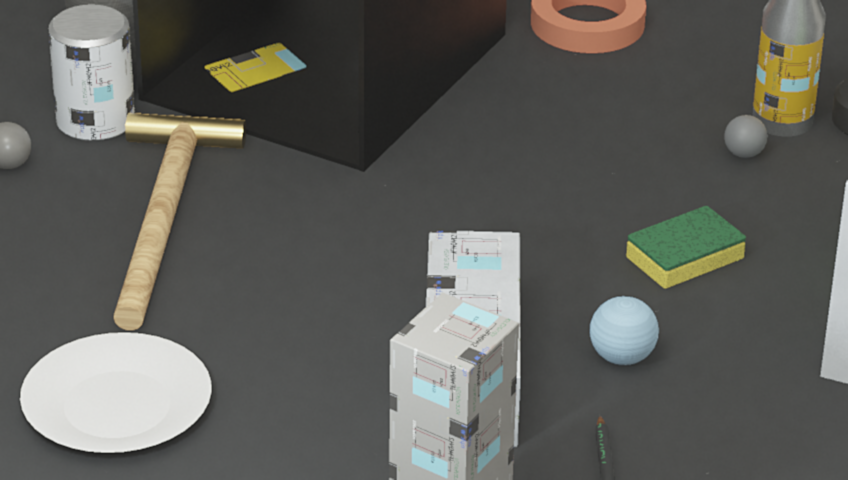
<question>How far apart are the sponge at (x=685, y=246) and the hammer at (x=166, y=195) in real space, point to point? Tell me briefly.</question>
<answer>Somewhere around 0.5 m.</answer>
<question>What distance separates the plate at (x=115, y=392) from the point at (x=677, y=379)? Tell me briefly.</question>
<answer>Straight line: 0.5 m.</answer>
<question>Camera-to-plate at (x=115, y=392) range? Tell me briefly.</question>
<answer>Depth: 2.1 m.</answer>
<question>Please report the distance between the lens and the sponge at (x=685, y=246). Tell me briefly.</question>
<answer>Roughly 2.2 m.</answer>
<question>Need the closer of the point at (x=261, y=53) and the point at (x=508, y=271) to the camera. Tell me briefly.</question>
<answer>Going with the point at (x=508, y=271).</answer>
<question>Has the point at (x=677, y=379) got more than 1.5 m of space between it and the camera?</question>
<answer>yes</answer>
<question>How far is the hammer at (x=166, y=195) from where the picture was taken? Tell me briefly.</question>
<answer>Its depth is about 2.3 m.</answer>
